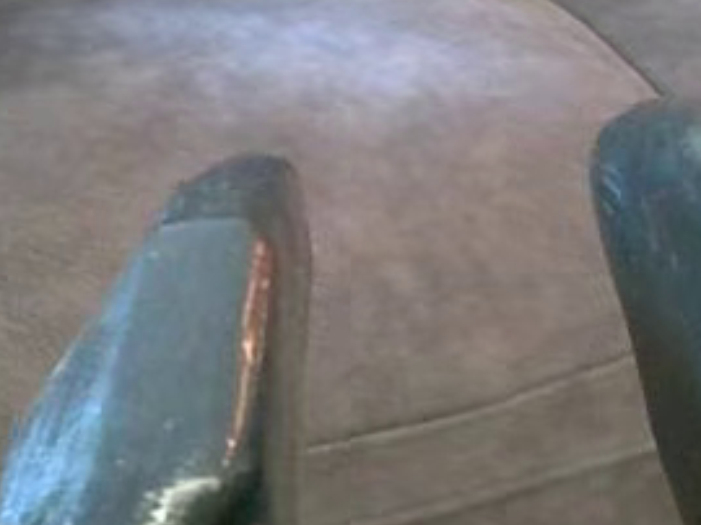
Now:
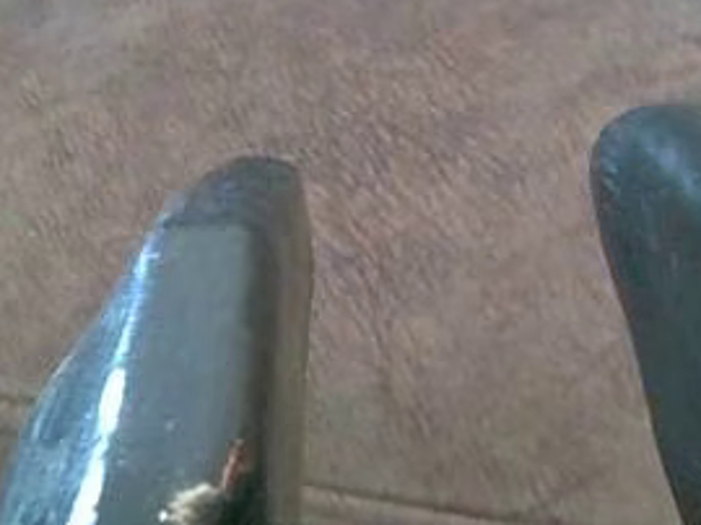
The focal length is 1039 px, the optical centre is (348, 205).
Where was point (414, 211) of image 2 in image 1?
[54, 299]
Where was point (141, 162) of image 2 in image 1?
out of view
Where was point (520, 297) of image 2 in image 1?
hidden
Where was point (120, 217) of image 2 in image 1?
out of view
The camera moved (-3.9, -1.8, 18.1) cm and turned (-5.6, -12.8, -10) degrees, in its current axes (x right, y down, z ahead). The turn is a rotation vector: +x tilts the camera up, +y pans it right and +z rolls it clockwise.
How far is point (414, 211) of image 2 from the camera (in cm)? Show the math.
In image 1: (54, 299)
Lens distortion: small
Corrected for the turn = (54, 299) rotated by (5.6, 12.8, 10) degrees = (290, 165)
Parallax in x = 290 - 414 = -124 px
Pixels from centre = 290 - 348 = -58 px
Depth = (focal length * move right - pixels from centre * move ahead) / parallax = (1039 * (-3.9) - (-58) * 18.1) / (-124) = (-4052.1 - (-1049.8)) / (-124) = -3002.3 / (-124) = 24.2 cm
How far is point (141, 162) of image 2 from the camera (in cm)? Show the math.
In image 1: out of view, so can't triangulate
Depth by eye: about 25.3 cm
